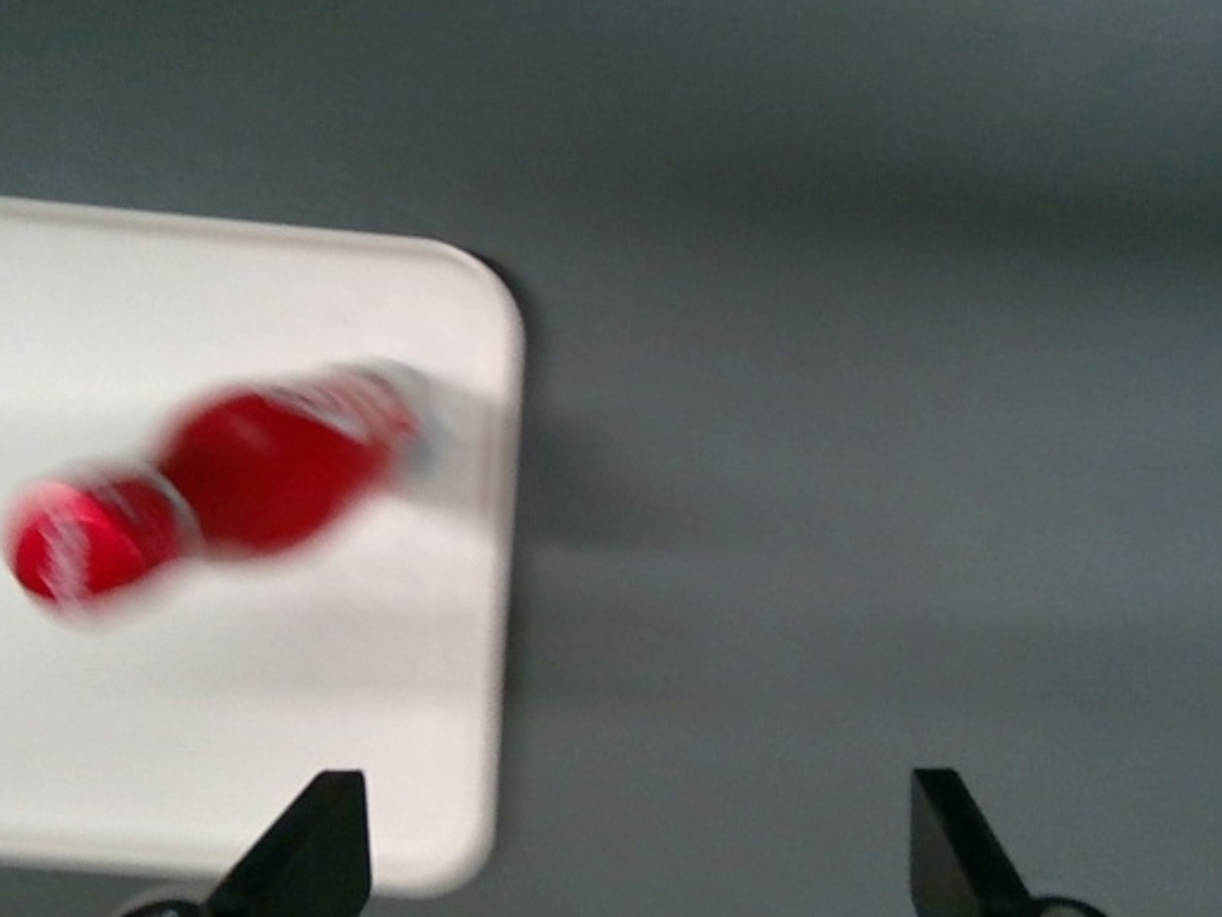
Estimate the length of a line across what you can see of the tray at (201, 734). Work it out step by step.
Physical span ≈ 27.3 cm
Opposite edges: (182, 874), (222, 223)
Span in pixels = √((222 - 182)² + (874 - 223)²) = 652 px
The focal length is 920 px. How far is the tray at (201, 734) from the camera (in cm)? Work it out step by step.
Distance = focal length × physical span / span in pixels = 920 × 27.3 / 652 = 38.5 cm
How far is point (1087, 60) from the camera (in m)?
0.356
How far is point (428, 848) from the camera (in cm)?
39.3
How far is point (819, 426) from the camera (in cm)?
37.3
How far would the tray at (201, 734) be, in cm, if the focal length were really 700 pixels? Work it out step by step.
Distance = focal length × physical span / span in pixels = 700 × 27.3 / 652 = 29.3 cm
